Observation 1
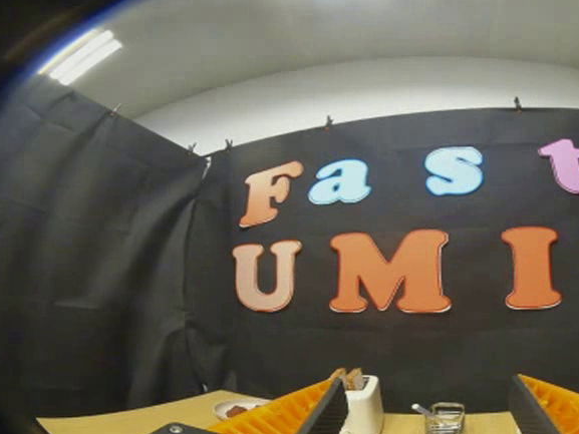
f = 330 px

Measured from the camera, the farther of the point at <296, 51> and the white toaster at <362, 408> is the point at <296, 51>.
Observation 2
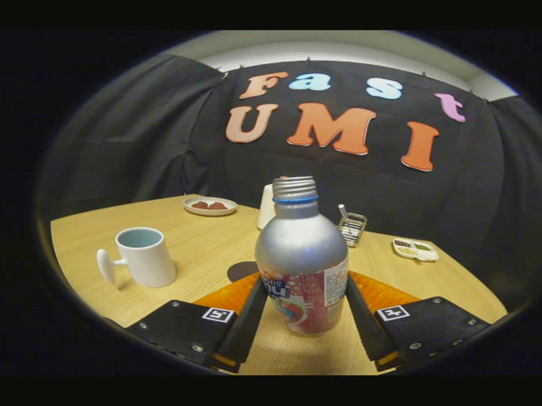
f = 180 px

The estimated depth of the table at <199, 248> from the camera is 0.38m.
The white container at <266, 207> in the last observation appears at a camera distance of 0.54m.
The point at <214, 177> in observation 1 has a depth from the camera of 1.46m.
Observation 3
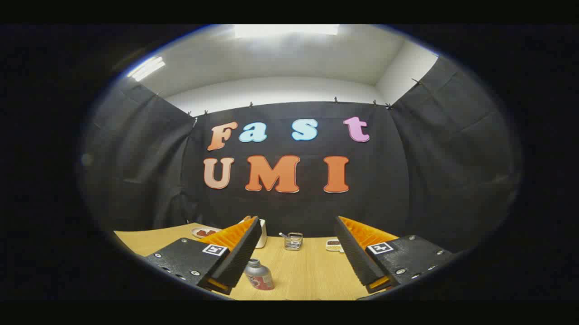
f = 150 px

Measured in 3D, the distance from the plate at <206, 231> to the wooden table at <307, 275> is 0.73m.
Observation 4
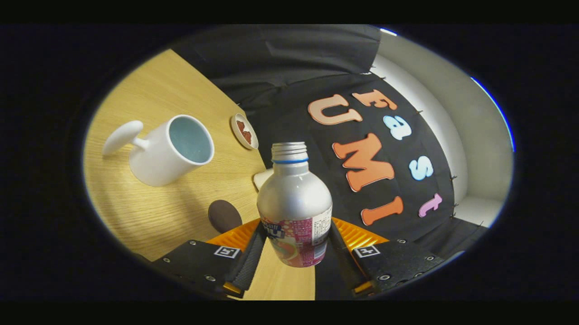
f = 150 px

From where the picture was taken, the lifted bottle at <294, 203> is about 0.10m away.
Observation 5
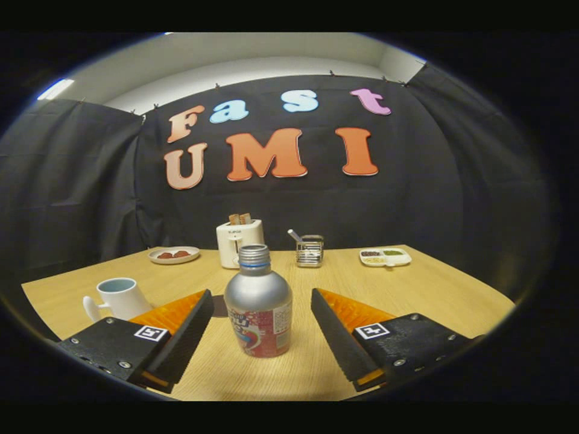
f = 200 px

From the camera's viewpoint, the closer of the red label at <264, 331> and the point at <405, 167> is the red label at <264, 331>.
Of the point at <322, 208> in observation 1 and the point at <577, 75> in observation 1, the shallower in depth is the point at <322, 208> in observation 1.
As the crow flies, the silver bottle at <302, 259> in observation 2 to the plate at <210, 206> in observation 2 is 0.64m.
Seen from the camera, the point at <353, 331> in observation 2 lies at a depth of 0.18m.
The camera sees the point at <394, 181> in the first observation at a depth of 1.01m.
